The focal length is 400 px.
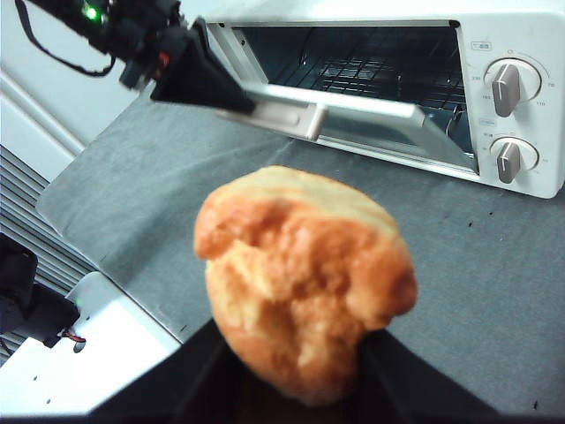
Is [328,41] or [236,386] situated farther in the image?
[328,41]

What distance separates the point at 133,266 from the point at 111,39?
32.3 centimetres

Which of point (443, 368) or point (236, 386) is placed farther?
point (443, 368)

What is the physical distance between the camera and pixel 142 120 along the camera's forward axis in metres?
0.819

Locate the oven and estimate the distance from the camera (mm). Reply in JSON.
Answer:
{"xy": [521, 36], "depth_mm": 243}

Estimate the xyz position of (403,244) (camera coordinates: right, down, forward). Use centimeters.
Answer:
(2.5, 0.7, 8.9)

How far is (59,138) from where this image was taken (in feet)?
4.748

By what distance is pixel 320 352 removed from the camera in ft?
0.265

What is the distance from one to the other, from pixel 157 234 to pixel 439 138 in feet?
1.334

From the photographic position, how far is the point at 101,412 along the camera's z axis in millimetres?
67

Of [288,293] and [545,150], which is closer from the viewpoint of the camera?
[288,293]

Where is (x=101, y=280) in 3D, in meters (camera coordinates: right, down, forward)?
(-0.266, 0.099, 0.566)

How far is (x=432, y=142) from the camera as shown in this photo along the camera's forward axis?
0.372m

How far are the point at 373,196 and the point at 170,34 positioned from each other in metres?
0.267

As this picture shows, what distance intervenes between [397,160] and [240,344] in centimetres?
39.1

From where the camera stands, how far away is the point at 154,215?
0.611 m

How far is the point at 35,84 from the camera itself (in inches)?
53.12

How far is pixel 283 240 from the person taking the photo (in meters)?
0.081

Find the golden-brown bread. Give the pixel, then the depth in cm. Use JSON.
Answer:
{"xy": [301, 273], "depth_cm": 7.9}
